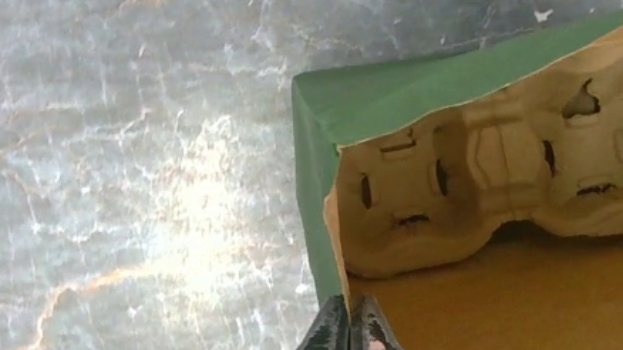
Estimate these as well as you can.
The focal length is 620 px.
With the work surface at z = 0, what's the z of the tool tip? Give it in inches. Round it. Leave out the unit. 10
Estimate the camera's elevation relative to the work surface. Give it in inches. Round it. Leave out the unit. 15
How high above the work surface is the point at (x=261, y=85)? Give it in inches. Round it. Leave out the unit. 0
